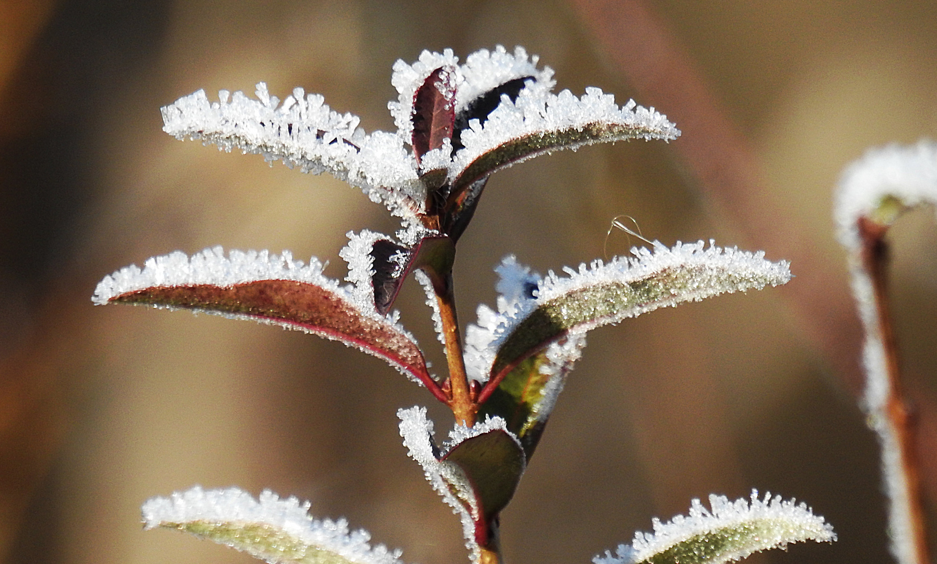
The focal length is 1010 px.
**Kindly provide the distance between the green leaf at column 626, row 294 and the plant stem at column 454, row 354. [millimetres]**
17 millimeters

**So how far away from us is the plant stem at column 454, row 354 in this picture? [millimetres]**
92 millimeters

